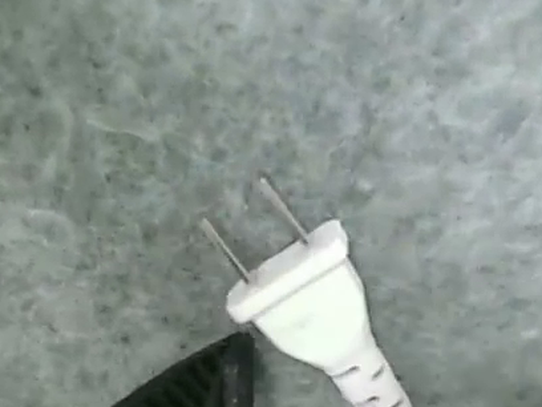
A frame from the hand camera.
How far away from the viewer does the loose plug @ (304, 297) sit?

0.111 m

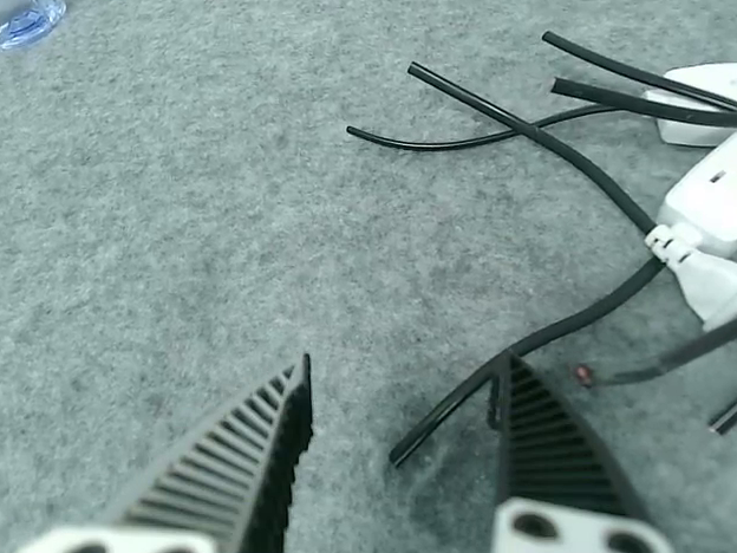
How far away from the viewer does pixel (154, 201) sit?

0.258 m

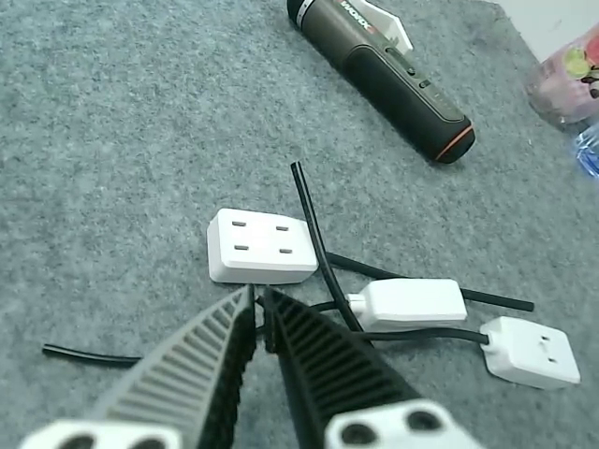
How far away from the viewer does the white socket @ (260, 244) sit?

0.185 m

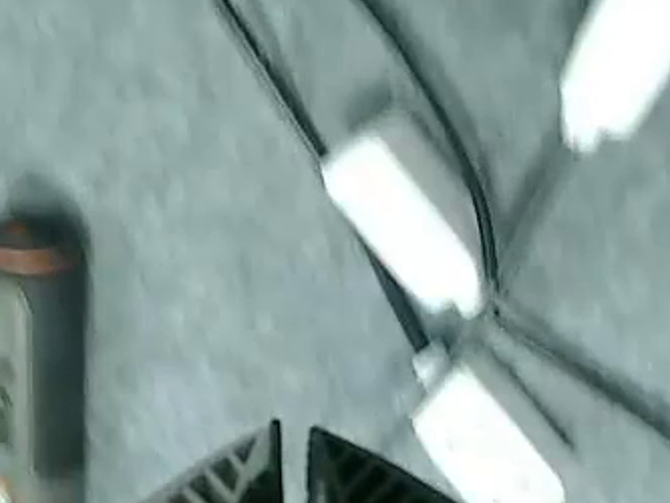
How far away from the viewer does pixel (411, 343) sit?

0.284 m

